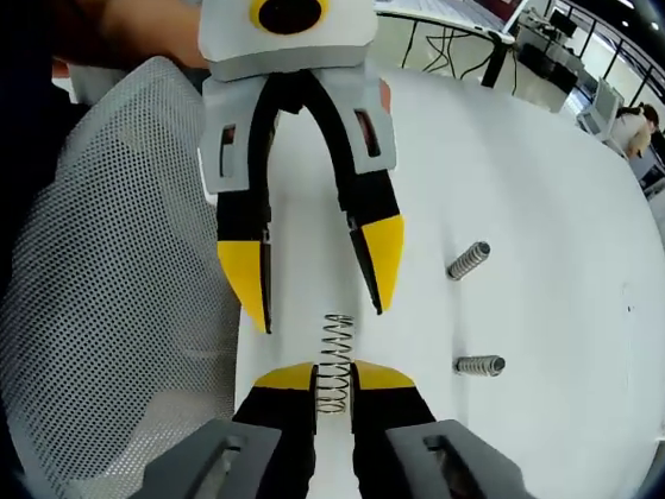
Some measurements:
Guess how far point (194,397) is from the lens.
16.2 centimetres
How far is it from point (194,397) over to point (414,86)?
52.5 centimetres
What distance is point (164,414) from the camera at?
13.3 centimetres
I want the depth gap: how far behind point (414,152) is point (414,86)?
7.7 centimetres
Identify whichever of point (146,153) and point (388,256) lies farther from the camera.
point (146,153)
